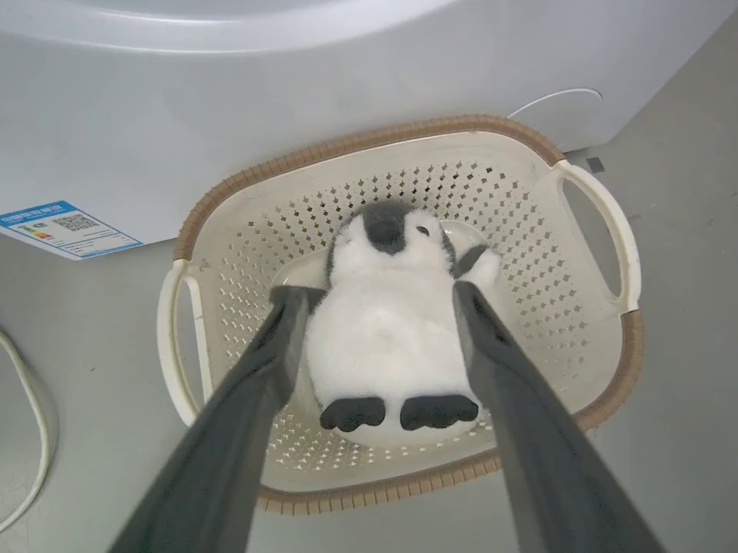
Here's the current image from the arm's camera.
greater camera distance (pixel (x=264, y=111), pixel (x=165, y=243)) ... pixel (x=165, y=243)
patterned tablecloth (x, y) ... patterned tablecloth not found
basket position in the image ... (x=381, y=134)
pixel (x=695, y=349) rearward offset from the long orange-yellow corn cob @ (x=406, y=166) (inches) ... can't see any long orange-yellow corn cob
